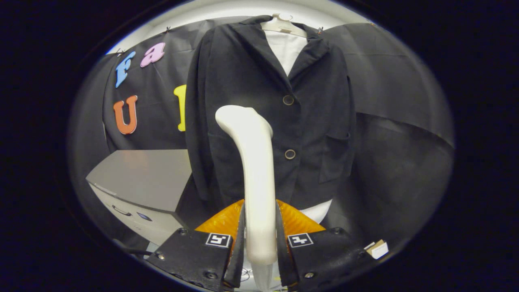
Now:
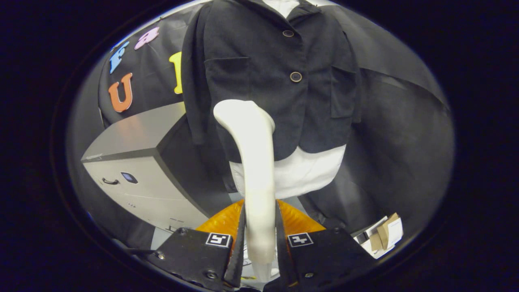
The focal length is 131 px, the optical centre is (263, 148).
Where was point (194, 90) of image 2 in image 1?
[200, 158]
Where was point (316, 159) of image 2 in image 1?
[303, 213]
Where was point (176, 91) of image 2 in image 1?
[179, 127]
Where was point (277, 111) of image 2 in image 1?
hidden
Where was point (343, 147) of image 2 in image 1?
[329, 201]
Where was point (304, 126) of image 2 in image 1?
[294, 192]
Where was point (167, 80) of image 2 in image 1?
[171, 115]
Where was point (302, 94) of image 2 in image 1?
[294, 170]
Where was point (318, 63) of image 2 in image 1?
[313, 136]
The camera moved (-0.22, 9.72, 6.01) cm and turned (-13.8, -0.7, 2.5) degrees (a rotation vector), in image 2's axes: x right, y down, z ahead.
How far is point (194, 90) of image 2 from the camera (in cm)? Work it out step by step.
In image 1: (200, 158)
Lens distortion: too large to triangulate
Depth: about 20.6 cm
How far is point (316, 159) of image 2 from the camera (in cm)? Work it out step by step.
In image 1: (303, 213)
Lens distortion: too large to triangulate
Depth: about 30.1 cm
